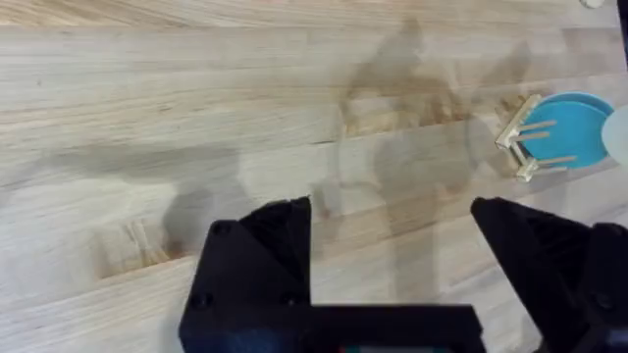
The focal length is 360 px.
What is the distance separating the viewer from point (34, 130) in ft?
1.00

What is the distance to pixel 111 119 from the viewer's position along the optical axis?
1.086 ft

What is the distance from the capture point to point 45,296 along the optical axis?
0.30 m

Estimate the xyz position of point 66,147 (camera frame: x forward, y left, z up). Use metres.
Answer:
(0.315, 0.216, 0.029)

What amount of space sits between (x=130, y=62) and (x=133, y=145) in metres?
0.08

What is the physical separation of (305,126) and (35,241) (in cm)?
27.8

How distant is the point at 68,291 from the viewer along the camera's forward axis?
0.31 meters

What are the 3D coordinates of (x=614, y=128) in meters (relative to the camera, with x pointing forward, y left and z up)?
(0.454, -0.386, 0.065)

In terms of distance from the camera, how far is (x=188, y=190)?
1.169ft

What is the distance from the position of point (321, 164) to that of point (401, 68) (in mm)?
183

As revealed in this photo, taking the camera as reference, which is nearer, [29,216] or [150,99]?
[29,216]

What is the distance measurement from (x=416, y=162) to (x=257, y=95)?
231mm

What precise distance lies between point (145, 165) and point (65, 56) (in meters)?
0.12

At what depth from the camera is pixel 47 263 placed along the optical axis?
0.998 feet

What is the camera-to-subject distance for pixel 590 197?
0.65 meters

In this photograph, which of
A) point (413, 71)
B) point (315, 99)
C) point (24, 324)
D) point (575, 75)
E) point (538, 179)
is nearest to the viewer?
point (24, 324)

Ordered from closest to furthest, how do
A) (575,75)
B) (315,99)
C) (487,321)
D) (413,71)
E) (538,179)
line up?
1. (315,99)
2. (413,71)
3. (487,321)
4. (538,179)
5. (575,75)

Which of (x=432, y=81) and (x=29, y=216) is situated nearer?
(x=29, y=216)

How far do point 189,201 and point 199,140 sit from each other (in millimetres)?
62

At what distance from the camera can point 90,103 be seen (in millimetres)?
324

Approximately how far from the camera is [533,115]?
1.733 feet

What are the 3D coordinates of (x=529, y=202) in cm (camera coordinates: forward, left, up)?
(57.8, -35.3, -3.6)
